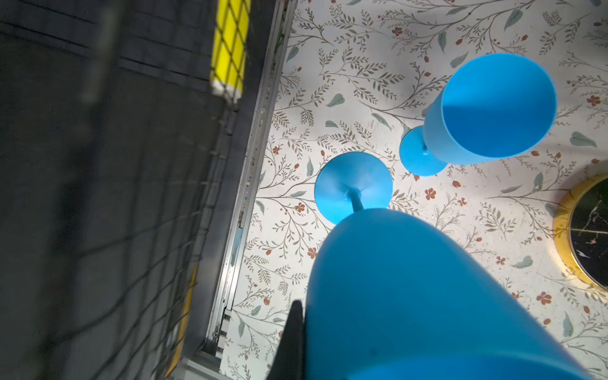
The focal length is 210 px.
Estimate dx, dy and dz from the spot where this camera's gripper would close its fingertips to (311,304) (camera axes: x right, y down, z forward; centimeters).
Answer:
(0.3, -1.3, -1.9)

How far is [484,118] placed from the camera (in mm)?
228

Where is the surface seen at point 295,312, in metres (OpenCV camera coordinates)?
(-0.004, 0.044, 0.083)

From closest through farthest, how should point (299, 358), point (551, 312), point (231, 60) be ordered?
point (299, 358), point (231, 60), point (551, 312)

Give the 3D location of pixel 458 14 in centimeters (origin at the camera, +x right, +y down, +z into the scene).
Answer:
(24.4, -26.1, 33.7)

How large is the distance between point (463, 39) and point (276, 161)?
0.350 m

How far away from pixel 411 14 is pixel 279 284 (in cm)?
47.9

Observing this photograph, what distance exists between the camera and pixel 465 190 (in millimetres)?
324

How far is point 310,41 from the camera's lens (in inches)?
15.07

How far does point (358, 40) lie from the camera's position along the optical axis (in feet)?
1.200

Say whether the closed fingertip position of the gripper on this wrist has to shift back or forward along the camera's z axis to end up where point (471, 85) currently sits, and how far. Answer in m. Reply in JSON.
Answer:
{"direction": "forward", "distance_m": 0.115}

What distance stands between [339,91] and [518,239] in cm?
34.2

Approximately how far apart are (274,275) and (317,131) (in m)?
0.248

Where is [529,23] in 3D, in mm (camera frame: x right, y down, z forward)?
(336, -233, 318)

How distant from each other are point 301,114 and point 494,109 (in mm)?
262

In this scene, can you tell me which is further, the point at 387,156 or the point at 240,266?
the point at 240,266

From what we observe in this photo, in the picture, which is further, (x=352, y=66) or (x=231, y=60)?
(x=352, y=66)

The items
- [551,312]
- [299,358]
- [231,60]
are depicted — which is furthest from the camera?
[551,312]

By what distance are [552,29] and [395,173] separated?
0.958 feet

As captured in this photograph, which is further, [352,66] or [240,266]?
[240,266]

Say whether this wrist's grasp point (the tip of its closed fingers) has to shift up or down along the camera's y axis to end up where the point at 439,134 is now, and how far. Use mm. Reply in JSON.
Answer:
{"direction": "up", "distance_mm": 99}

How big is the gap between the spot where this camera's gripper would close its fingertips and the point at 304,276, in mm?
285

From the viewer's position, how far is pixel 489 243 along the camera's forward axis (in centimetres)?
31.4

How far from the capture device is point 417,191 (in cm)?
33.7

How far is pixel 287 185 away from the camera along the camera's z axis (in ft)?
1.244

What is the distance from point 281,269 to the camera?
37.4cm

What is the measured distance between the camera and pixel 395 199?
0.343m
